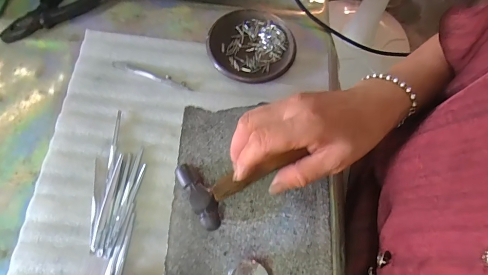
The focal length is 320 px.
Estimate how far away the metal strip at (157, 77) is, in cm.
41.0
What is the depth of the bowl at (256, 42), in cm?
42.8
